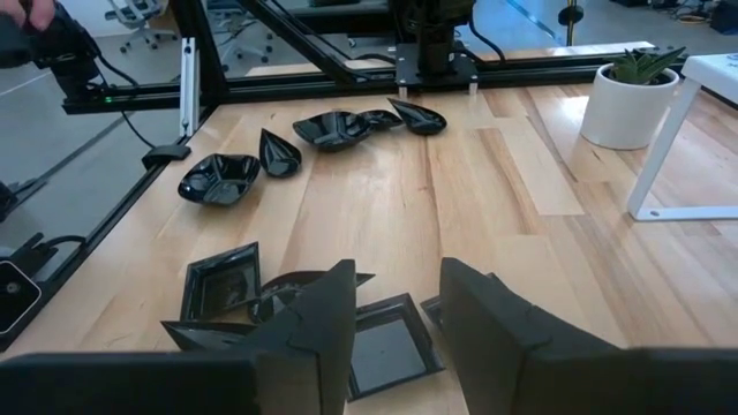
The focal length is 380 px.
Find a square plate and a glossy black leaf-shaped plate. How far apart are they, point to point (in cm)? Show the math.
Square plate: at (393, 356), depth ≈ 24.7 cm
Glossy black leaf-shaped plate: at (216, 183), depth ≈ 40.5 cm
Offset in the image plane ≈ 22.0 cm
Depth offset = 40.5 − 24.7 = 15.8 cm
Distance = √(offset in the image plane² + depth offset²) = √(22.0² + 15.8²) = 27.1 cm
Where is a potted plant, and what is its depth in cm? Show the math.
Location: (637, 81)
Edges: (616, 149), (644, 54)
Size in the image = √((644 − 616)² + (149 − 54)²) = 99 px
Actual size ≈ 10.2 cm
Depth = focal length × actual size / size in the image = 380 × 10.2 / 99 = 39.2 cm
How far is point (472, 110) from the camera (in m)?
0.53
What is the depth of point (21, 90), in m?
3.47
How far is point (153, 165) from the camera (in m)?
0.49
